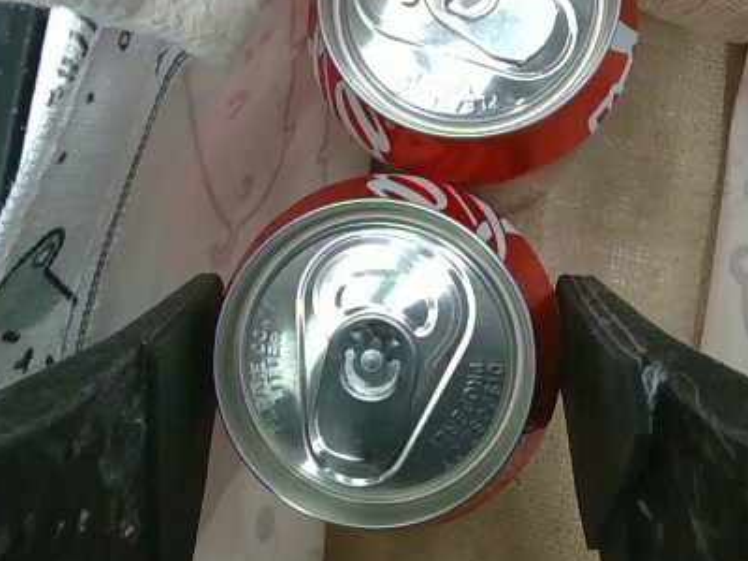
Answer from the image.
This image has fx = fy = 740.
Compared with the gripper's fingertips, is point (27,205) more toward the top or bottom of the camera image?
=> Top
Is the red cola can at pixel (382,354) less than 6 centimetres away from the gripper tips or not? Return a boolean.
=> True
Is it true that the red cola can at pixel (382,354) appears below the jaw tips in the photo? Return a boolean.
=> True
